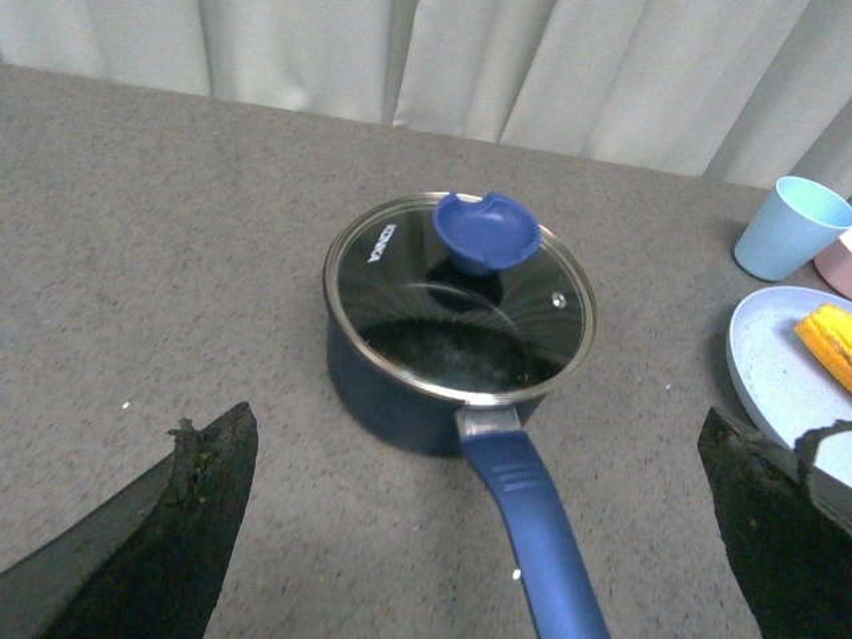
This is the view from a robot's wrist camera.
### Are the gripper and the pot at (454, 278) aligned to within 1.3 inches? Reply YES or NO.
NO.

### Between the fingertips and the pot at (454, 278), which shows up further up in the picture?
The pot at (454, 278).

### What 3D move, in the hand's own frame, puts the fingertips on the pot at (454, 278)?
0.3 inches right, 2.7 inches down, 8.6 inches forward.

